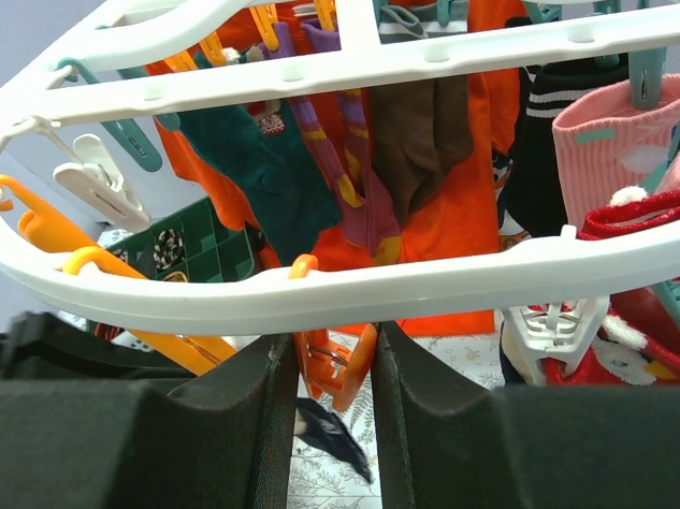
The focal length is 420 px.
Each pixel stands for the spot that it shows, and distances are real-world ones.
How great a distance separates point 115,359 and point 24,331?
0.044 metres

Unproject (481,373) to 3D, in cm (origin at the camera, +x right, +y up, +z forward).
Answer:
(17.6, -14.8, 52.2)

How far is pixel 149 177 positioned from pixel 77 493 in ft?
3.095

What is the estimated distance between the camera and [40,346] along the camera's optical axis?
190mm

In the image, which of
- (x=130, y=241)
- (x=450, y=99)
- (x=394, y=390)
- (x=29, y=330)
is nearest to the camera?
(x=394, y=390)

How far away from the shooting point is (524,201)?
0.422 m

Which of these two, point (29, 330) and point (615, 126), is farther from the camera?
point (615, 126)

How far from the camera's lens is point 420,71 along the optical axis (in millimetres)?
173

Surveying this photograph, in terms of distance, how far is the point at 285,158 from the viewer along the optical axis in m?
0.444

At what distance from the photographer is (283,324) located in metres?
0.099

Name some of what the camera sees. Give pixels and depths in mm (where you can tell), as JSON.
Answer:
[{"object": "orange clip", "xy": [360, 366], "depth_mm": 124}, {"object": "hanger", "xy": [350, 287]}]

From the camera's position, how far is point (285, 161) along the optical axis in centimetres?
44.1

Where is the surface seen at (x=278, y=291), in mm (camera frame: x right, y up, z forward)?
(-14, -8, 95)

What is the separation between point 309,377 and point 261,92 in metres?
0.118

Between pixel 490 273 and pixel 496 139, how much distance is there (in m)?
0.469

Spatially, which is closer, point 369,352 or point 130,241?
point 369,352

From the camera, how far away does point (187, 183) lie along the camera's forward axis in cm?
87.8

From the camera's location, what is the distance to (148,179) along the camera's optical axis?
882mm
